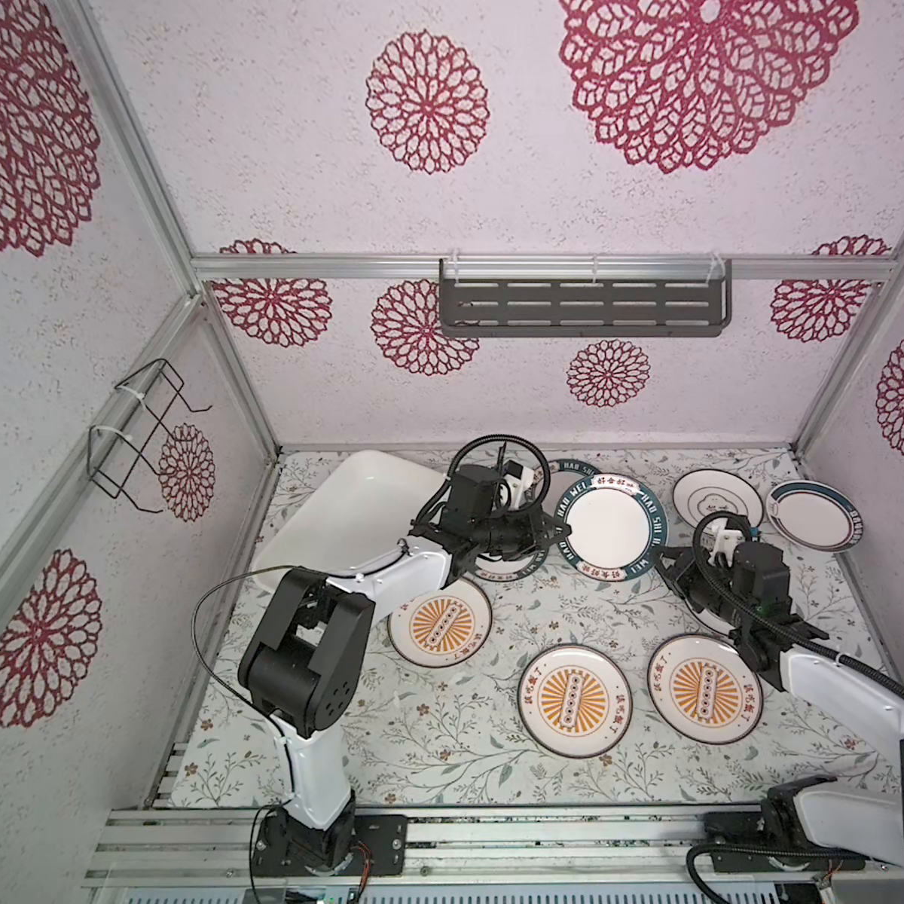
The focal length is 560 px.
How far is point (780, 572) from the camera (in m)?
0.657
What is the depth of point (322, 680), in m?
0.497
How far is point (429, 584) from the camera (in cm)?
66.9
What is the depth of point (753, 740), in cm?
84.7
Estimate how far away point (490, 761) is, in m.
0.829
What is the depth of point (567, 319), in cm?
96.0
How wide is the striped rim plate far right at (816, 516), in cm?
18.1
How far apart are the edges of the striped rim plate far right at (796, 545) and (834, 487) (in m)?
0.172
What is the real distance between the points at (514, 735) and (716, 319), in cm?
75.7
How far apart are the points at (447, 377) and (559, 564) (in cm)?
44.8
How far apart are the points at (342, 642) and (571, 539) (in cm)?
46.2
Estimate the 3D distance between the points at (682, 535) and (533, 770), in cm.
52.2
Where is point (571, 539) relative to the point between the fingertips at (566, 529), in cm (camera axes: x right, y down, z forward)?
0.6, 1.4, -1.1
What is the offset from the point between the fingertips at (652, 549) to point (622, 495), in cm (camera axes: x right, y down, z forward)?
-4.0, -8.5, 3.7
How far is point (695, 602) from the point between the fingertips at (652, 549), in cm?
11.5
